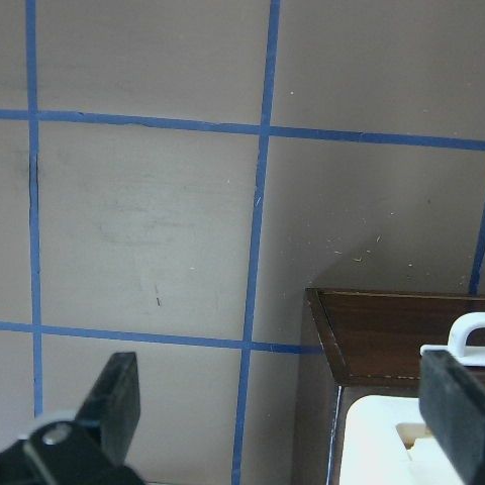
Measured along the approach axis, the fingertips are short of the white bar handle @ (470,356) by 181 millimeters.
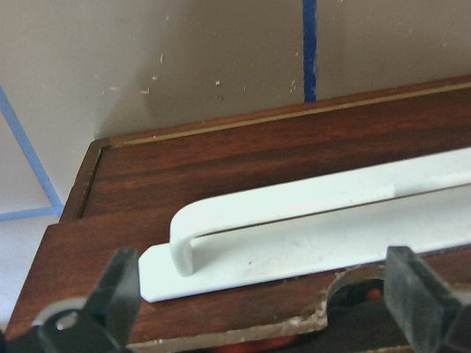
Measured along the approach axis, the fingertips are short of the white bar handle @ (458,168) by 15 millimeters.
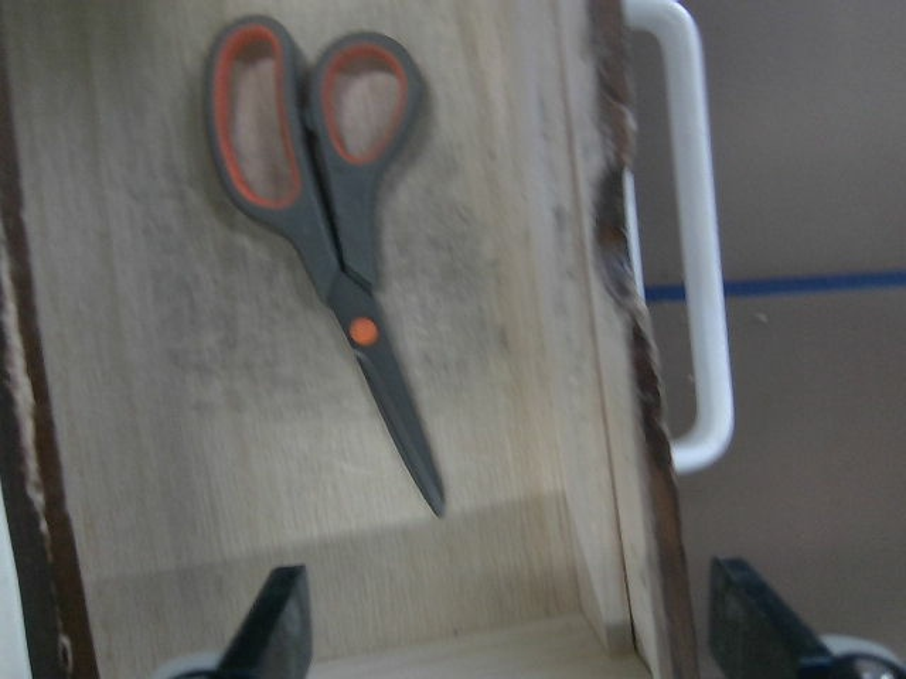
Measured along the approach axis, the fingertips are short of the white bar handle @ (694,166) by 70 millimeters.
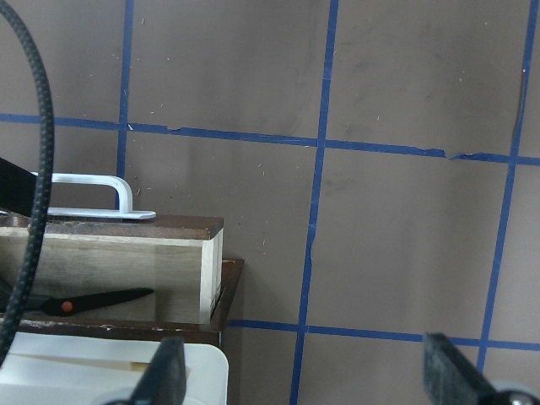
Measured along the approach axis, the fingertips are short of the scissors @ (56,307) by 185 millimeters.
